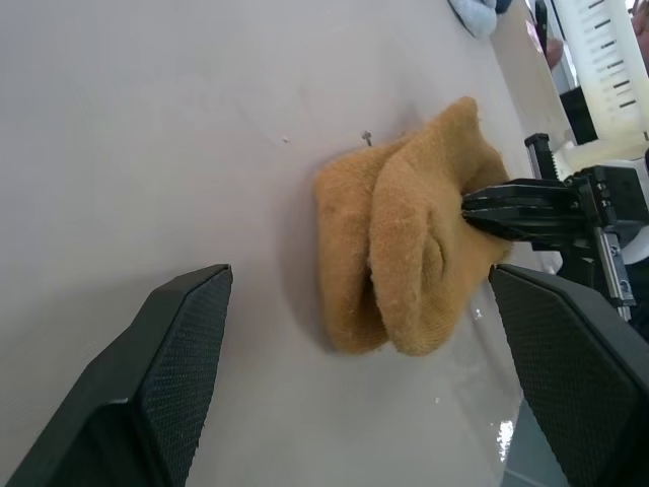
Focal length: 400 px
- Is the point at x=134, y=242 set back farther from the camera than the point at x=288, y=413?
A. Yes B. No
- B
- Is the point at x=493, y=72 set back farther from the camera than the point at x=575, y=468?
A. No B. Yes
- B
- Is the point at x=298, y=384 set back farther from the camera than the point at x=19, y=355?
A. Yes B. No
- A
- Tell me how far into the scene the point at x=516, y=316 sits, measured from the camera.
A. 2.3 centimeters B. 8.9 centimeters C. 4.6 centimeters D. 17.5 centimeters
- B
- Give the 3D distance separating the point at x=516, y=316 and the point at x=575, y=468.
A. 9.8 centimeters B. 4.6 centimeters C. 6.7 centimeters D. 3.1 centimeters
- D
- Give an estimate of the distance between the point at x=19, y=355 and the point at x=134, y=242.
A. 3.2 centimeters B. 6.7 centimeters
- A
